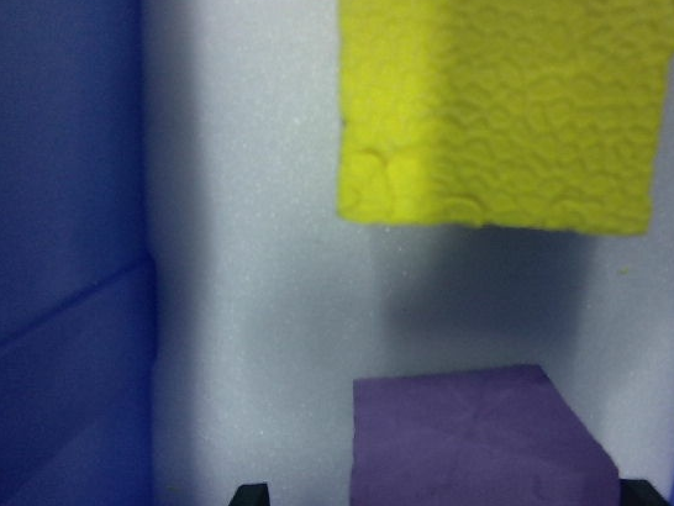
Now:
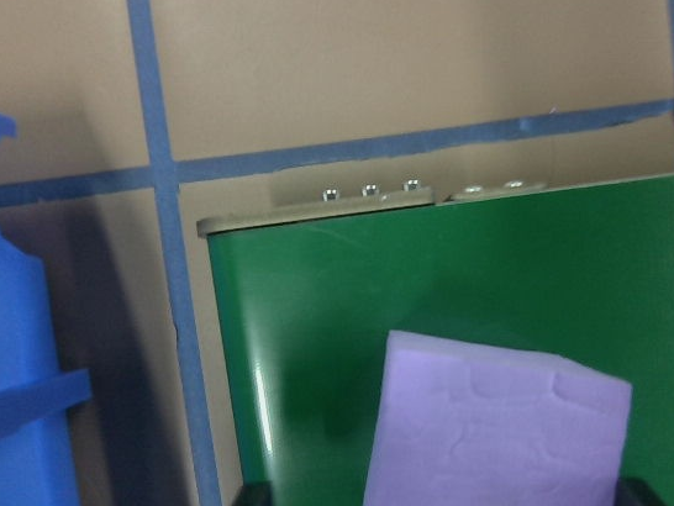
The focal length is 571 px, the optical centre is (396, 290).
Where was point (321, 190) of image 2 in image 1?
out of view
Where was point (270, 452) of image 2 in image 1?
out of view
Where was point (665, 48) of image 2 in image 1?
out of view
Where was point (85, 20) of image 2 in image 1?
out of view
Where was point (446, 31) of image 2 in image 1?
out of view
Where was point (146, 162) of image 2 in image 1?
out of view
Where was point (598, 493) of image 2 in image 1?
moved
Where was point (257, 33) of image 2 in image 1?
out of view
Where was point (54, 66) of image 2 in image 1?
out of view
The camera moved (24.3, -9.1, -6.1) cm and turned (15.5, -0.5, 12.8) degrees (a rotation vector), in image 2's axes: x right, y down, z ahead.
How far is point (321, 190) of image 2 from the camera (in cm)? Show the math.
Same point in image 1: out of view, so can't triangulate
Depth ≈ 26.2 cm
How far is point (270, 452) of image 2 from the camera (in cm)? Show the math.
Same point in image 1: out of view, so can't triangulate
Depth ≈ 19.6 cm
